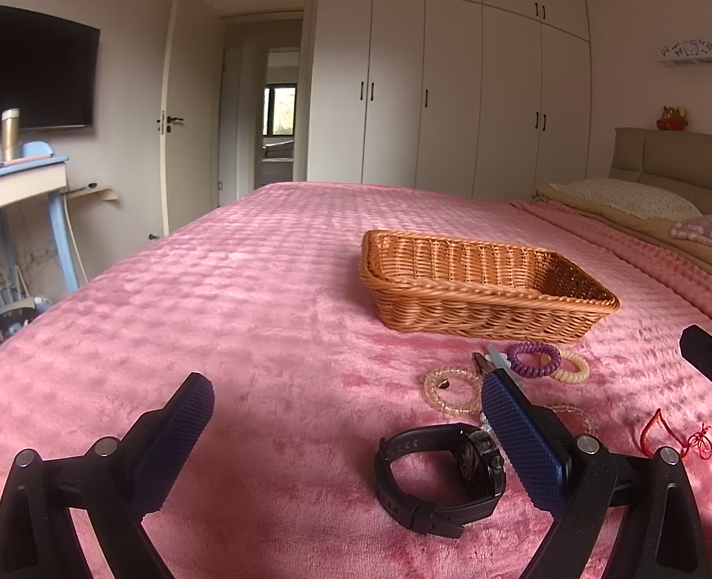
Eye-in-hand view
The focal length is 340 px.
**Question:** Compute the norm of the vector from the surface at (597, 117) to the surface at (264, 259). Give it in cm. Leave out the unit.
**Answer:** 266.3

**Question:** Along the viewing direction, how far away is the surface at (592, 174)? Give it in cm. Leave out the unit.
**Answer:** 197.7

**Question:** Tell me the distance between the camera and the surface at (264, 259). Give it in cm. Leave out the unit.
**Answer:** 47.8

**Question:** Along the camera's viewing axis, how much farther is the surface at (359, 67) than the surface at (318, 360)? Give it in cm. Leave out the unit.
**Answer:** 154.0

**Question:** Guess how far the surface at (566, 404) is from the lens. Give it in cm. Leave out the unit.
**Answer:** 22.8

